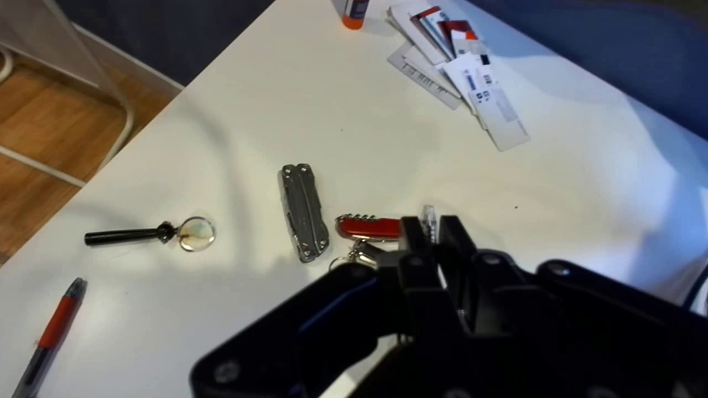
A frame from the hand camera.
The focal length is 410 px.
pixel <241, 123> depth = 424 mm.
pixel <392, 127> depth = 458 mm.
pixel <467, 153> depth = 464 mm.
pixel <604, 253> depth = 450 mm.
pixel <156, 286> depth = 350 mm.
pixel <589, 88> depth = 533 mm.
